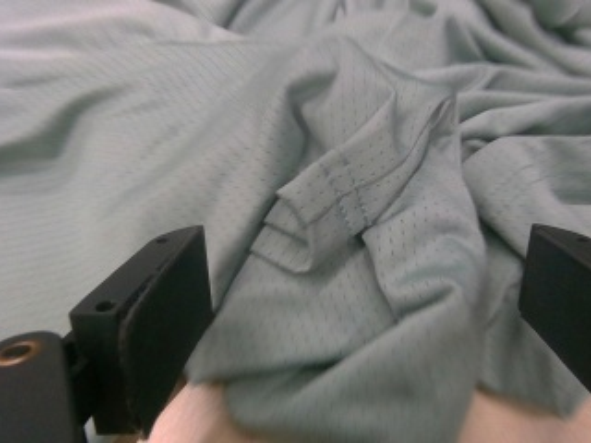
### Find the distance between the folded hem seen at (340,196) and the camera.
10.0 centimeters

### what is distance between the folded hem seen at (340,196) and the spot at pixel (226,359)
5.1 centimeters

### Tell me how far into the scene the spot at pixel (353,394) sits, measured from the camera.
9.0 centimeters

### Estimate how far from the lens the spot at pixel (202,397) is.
10.9 centimeters

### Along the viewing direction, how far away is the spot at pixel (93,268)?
13.1 centimeters

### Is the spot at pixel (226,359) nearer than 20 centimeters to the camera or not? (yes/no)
yes

